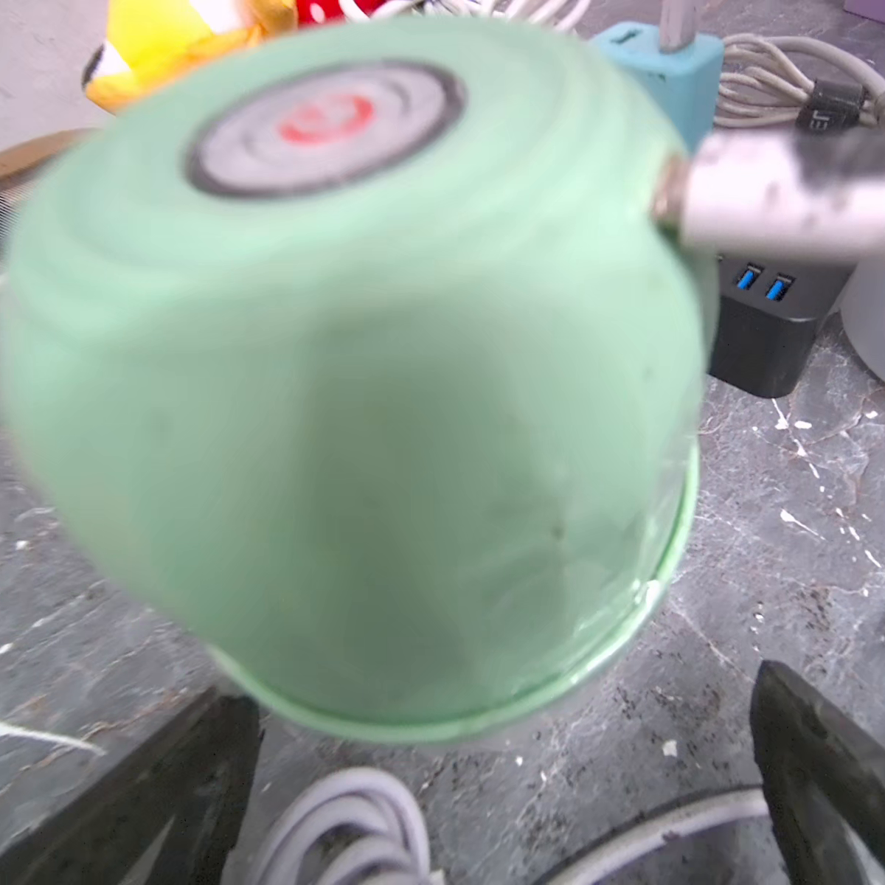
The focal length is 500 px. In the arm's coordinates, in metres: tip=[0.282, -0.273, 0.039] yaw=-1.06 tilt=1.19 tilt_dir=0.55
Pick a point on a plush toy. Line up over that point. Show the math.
Plush toy: pixel (163, 35)
Where the gripper would land: (515, 733)
Error right in the image ≈ -0.181 m
Error up in the image ≈ 0.304 m
Image right, in the arm's axes = (cos(yaw), sin(yaw)) = (cos(-1.06), sin(-1.06)) = (0.489, -0.872)
Image up, in the arm's axes = (-sin(yaw), cos(yaw)) = (0.872, 0.489)
Move = error right × image right + error up × image up = -0.181 × (0.489, -0.872) + 0.304 × (0.872, 0.489) = (0.177, 0.306) m
New position = tip + move = (0.282, -0.273) + (0.177, 0.306) = (0.459, 0.033) m
Length of the move = √(0.177² + 0.306²) = 0.354 m
Lined up before the move (within 0.02 m)? 0.354 ≥ 0.02, so no
